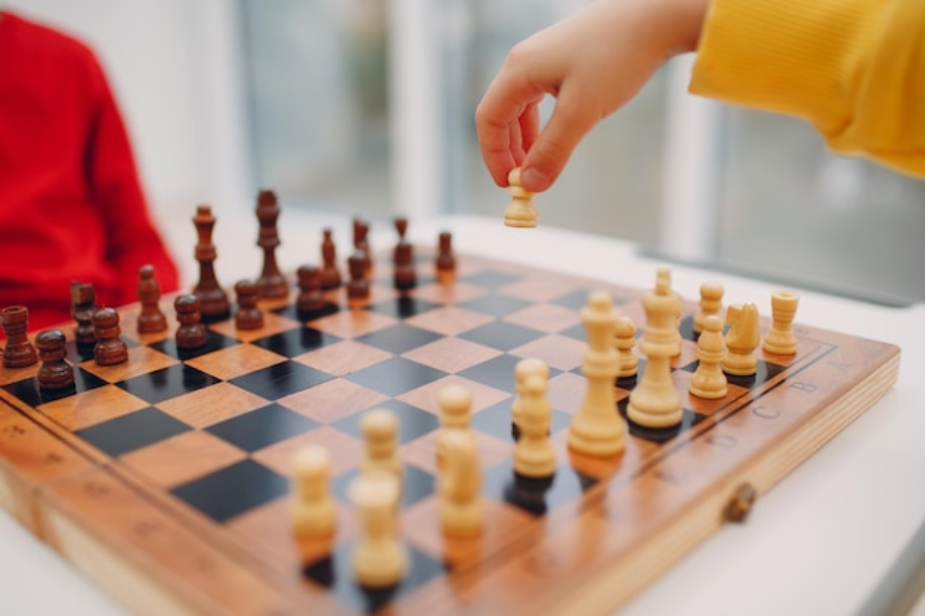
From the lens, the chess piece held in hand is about 770 mm away.
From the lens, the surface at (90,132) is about 1039 mm away.
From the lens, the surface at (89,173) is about 1046 mm away.
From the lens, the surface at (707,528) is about 623 mm away.
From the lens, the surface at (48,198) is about 996 mm away.
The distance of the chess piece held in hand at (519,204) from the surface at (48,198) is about 409 mm.
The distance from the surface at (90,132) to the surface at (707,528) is 624 mm.
